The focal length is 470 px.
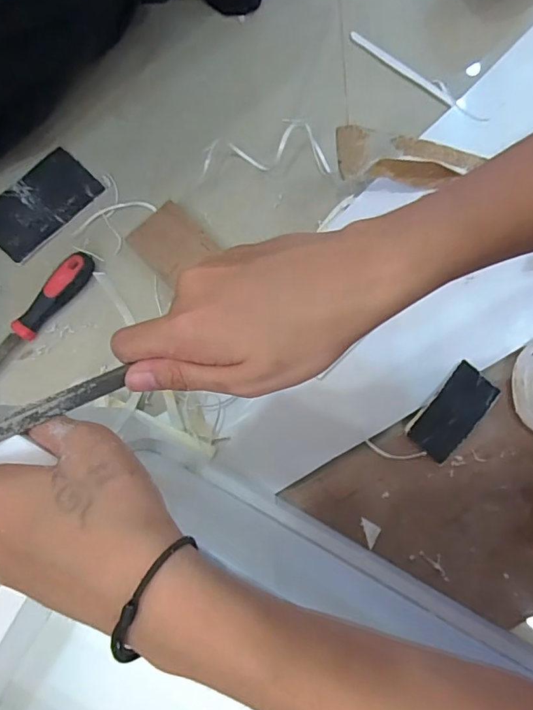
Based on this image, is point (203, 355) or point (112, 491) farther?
point (203, 355)

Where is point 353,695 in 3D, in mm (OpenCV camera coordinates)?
(30, 118, 158)

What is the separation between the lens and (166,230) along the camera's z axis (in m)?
0.509

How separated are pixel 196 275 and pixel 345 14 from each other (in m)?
0.534

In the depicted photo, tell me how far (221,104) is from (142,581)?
54.8 cm

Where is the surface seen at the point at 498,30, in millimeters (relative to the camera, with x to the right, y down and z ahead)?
(289, -405, 624)

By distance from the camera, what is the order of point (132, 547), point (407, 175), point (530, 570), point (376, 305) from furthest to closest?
point (407, 175)
point (530, 570)
point (376, 305)
point (132, 547)

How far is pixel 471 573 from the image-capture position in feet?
1.475

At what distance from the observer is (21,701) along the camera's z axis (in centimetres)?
39.0

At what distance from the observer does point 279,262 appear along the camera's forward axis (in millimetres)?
224

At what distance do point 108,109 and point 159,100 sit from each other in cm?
5.9

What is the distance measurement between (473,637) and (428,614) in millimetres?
41

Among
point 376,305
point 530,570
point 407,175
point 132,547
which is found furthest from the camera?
point 407,175

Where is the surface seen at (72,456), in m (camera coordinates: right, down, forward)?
(-0.081, 0.043, 0.195)

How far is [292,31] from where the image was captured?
0.579 metres

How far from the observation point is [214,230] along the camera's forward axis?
53.5 cm

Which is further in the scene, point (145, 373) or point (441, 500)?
point (441, 500)

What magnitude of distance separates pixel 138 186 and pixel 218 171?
3.55 inches

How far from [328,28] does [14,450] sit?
1.953 ft

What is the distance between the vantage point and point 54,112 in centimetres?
53.8

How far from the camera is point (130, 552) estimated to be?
172mm

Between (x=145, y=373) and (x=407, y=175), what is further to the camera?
(x=407, y=175)

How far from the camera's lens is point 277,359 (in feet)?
0.713
